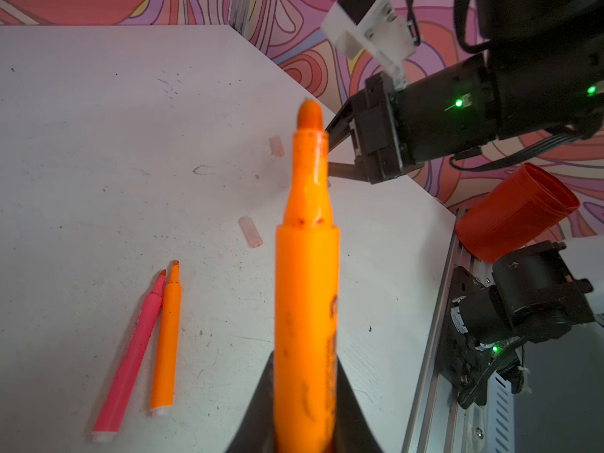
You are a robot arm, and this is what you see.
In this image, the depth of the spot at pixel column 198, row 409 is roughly 21.0 cm.
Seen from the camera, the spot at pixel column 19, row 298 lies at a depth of 20.2 cm.
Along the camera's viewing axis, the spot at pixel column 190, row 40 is 51.9 cm out.
